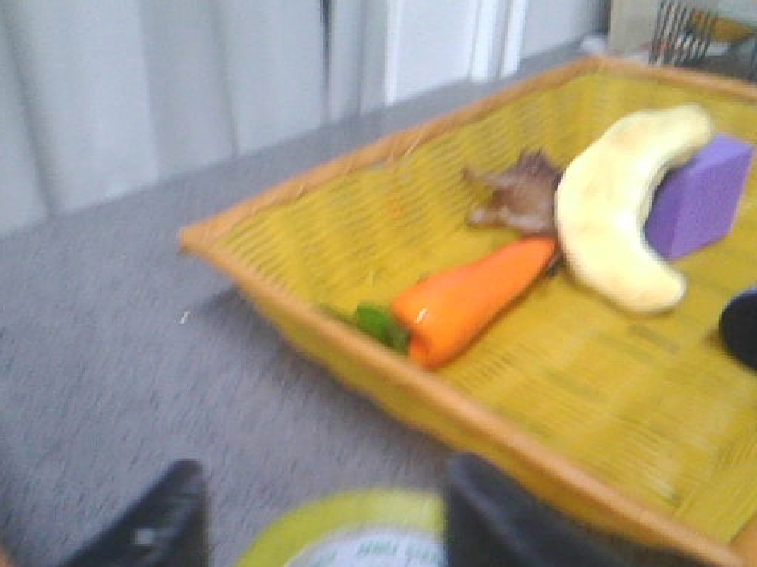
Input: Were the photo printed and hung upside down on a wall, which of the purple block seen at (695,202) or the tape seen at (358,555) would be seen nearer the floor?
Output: the purple block
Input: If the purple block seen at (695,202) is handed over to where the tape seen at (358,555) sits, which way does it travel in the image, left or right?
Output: left
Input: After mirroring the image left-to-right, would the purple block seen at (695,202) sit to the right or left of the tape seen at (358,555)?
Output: left
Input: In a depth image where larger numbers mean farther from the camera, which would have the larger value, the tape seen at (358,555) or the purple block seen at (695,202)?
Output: the purple block
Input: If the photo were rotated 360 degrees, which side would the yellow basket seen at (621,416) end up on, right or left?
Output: right
